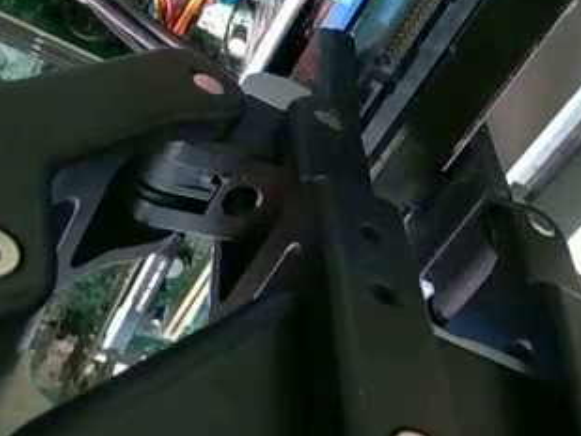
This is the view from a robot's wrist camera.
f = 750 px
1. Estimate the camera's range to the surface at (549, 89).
0.211 meters.
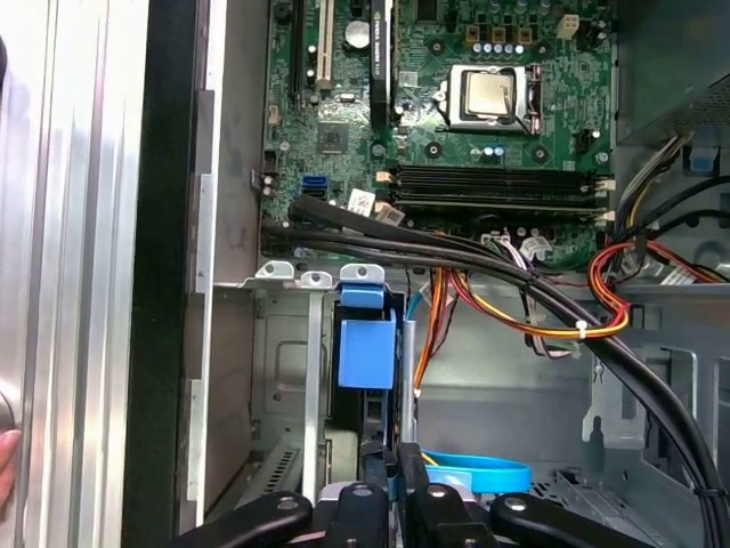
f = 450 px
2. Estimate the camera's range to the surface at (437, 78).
0.321 meters.
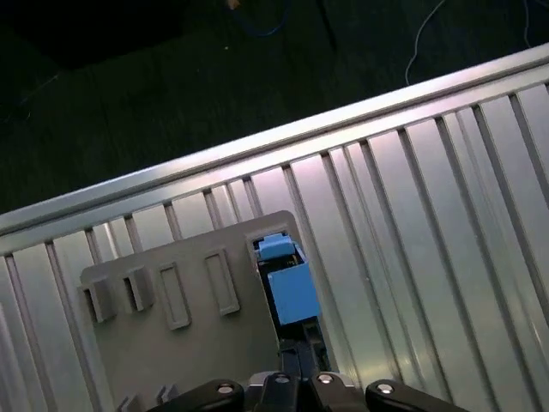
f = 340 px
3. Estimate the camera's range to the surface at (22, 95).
1.116 meters.
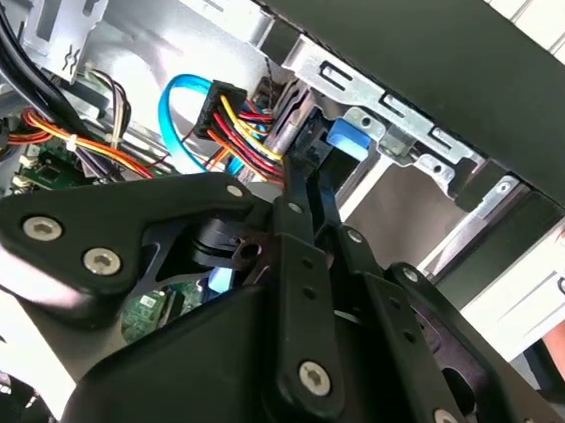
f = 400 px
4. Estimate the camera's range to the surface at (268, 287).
0.088 meters.
